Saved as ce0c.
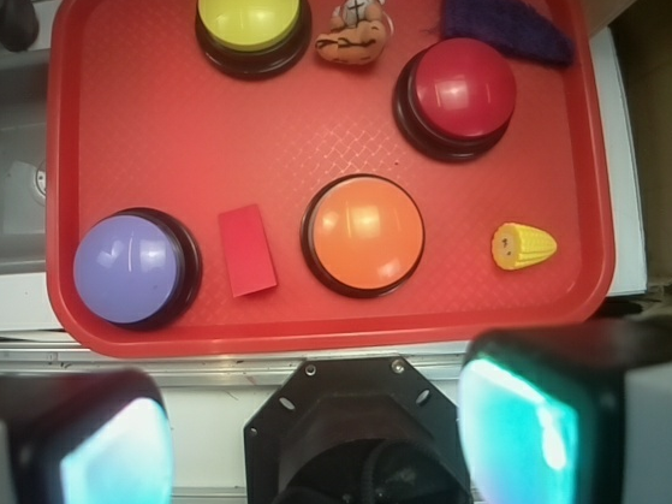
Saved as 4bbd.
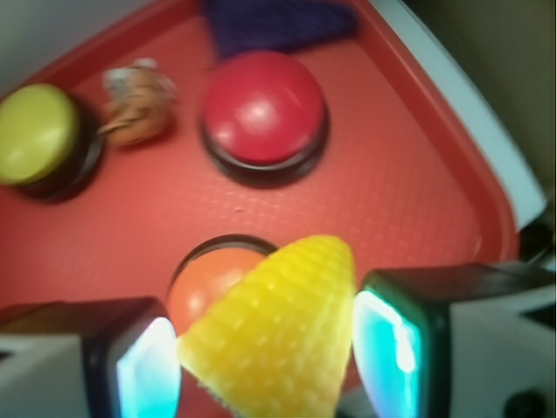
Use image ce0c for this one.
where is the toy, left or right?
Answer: Right
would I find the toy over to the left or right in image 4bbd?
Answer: Left
